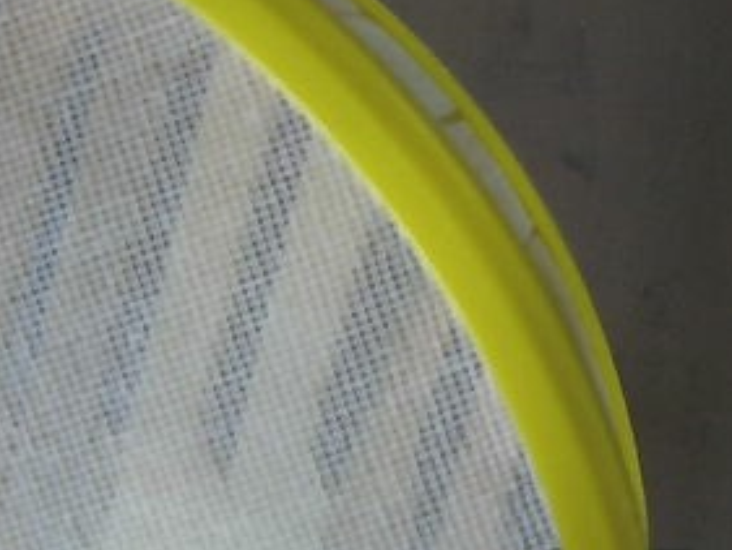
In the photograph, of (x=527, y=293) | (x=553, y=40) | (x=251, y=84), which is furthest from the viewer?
(x=553, y=40)

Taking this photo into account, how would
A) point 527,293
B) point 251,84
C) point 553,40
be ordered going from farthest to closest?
point 553,40
point 251,84
point 527,293

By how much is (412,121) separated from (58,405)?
74 millimetres

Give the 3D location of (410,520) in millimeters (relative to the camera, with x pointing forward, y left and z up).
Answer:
(155, -6, -31)

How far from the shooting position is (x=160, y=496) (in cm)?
16.4

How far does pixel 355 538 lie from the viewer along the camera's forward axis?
15.8cm

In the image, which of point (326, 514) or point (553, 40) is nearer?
point (326, 514)

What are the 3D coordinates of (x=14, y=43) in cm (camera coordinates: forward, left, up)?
(15.2, 4.2, 2.8)

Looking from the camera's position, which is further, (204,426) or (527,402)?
(204,426)

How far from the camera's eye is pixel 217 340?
0.158 metres

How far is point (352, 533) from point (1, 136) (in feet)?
0.218

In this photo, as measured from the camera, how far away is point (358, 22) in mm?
127

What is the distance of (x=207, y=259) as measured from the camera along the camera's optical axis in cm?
15.5

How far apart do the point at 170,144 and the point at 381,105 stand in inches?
1.83

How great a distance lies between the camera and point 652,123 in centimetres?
29.0

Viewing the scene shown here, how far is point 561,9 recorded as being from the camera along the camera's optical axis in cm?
28.7

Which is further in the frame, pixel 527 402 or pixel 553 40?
pixel 553 40

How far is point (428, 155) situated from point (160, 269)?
0.056 m

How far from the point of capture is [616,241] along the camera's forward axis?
0.298 metres

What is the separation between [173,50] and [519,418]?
0.064m

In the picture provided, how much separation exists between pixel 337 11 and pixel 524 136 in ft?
0.589

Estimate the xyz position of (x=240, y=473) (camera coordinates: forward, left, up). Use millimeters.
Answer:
(161, 16, -25)

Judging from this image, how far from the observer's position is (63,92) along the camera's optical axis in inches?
6.01
